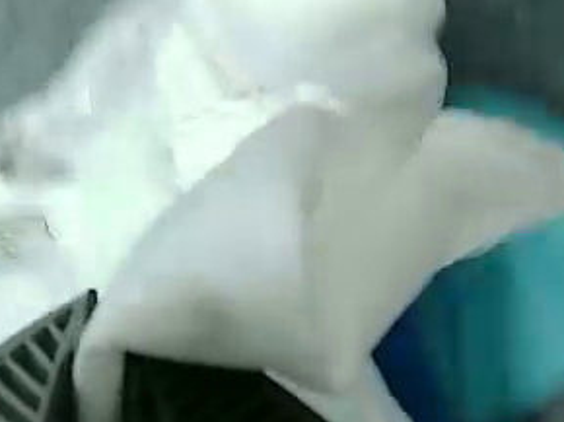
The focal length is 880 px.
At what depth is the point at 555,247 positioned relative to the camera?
244mm

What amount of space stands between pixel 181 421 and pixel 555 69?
18.6 centimetres

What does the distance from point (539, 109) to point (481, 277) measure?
5.0 cm

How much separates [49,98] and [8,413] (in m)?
0.250

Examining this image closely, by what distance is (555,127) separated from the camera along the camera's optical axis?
0.257 metres

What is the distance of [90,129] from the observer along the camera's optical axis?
0.304m

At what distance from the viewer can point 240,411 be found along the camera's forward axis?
0.107m

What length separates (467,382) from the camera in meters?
0.257

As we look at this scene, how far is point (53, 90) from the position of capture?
0.339 metres

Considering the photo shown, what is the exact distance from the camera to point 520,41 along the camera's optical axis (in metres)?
0.260

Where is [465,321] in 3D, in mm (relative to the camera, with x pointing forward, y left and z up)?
(256, -51, -31)

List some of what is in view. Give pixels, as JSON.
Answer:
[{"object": "white shirt", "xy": [290, 82]}]

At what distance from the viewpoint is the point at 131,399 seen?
0.121 meters

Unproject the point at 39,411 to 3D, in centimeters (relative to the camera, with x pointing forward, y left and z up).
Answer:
(10.3, 2.9, -2.4)

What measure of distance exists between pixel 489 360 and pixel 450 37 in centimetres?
9.4
